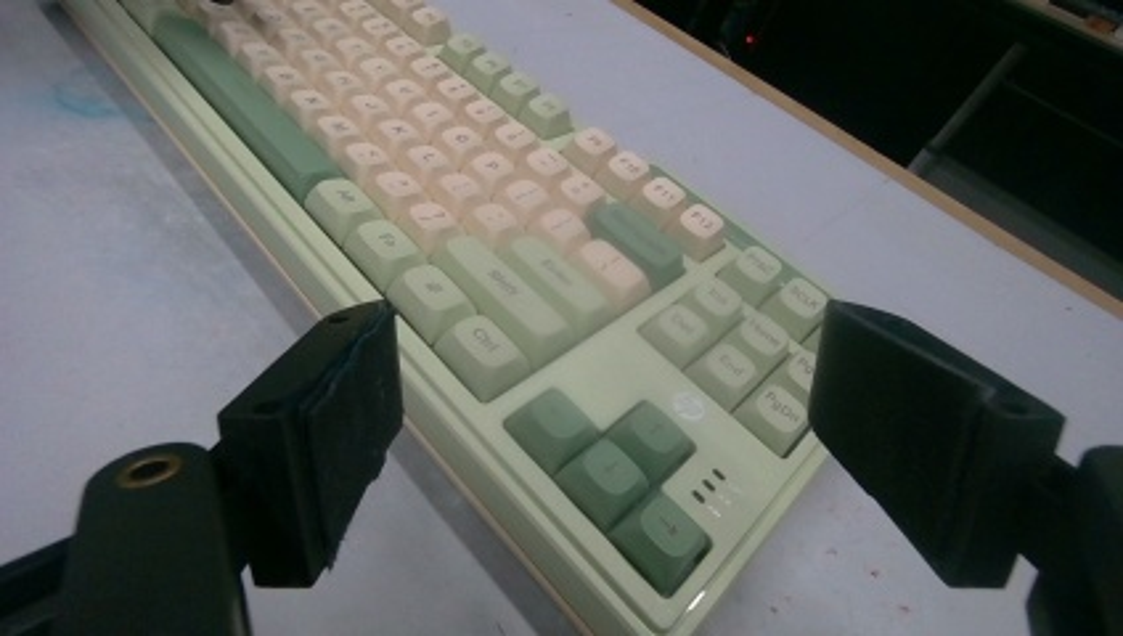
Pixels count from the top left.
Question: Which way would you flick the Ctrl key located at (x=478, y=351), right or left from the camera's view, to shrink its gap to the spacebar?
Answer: left

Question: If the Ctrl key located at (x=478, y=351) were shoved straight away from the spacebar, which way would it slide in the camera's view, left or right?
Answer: right

